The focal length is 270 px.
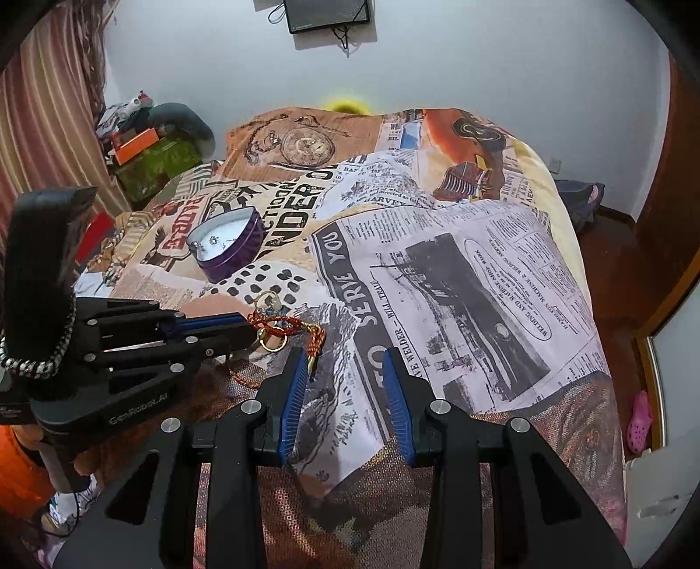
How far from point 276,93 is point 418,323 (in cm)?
155.0

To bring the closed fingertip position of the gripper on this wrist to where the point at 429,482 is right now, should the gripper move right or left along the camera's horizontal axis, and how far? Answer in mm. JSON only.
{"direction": "right", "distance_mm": 45}

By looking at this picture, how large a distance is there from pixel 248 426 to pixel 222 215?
0.317 m

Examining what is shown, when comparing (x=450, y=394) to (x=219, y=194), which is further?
(x=219, y=194)

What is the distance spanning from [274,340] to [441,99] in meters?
1.430

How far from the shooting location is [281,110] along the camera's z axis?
639mm

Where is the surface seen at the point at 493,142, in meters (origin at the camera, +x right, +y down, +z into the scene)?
(0.356, -0.341, 0.489)

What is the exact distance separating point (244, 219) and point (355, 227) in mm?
144

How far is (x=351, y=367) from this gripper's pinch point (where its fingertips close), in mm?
29

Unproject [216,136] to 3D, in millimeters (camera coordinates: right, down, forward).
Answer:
(-813, -1002, 1430)

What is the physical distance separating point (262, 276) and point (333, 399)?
0.416ft

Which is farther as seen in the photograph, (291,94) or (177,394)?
(291,94)

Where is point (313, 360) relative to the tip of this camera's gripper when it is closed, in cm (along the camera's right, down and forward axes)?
(-1.8, 0.7, 3.5)

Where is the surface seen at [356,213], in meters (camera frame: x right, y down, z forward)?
(0.016, -0.078, 0.274)

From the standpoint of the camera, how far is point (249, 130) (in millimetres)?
584

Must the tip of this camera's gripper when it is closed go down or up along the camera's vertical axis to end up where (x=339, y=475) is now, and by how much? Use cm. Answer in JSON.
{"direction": "down", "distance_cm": 5.4}

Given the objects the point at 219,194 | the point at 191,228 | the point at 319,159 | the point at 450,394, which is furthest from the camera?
the point at 319,159

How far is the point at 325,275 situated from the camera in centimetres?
22.7

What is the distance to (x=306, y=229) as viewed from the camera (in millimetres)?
314

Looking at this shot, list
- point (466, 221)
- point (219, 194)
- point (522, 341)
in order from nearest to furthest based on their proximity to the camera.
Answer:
point (522, 341), point (466, 221), point (219, 194)

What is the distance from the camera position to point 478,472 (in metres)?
0.049

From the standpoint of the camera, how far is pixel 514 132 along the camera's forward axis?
1043mm

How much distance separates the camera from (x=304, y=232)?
1.026 ft

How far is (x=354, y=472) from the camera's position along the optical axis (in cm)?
11.2

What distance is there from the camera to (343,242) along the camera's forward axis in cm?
24.7

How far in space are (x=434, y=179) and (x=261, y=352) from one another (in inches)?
14.74
